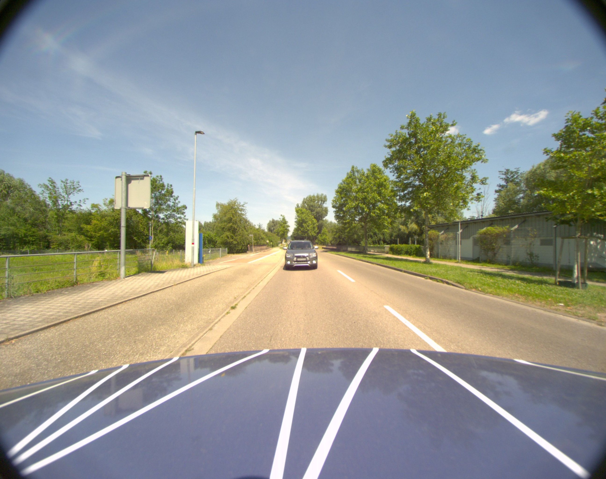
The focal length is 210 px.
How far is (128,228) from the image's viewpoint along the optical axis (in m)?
32.3

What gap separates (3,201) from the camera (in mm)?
41950

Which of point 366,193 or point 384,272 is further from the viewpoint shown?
point 366,193

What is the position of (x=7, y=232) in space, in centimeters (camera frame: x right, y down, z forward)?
(-4930, -157, 3532)

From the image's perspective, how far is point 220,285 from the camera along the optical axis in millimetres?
8007

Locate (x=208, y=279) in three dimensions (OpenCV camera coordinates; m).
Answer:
(-4.10, 1.60, 9.15)

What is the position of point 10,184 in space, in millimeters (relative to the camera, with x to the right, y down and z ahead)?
(-56280, -10905, 40789)

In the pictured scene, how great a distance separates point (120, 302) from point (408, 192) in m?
18.1

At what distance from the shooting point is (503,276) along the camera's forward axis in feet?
40.8

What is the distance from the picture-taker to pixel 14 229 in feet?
118

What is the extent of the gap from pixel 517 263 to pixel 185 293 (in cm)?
2330

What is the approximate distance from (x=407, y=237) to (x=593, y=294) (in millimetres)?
39828

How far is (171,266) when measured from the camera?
1155 cm

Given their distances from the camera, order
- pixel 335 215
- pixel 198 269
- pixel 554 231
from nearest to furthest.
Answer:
pixel 198 269, pixel 554 231, pixel 335 215

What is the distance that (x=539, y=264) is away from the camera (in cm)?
1651

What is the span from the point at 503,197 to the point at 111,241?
66098mm

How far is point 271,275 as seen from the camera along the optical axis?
10519 mm

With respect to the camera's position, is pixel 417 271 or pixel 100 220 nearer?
pixel 417 271

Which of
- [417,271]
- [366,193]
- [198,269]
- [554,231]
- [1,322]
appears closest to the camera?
[1,322]

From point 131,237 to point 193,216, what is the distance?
98.4 feet

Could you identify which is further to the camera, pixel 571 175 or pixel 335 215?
pixel 335 215

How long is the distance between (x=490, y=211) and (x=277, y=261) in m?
47.3

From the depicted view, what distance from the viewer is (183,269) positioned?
11884mm
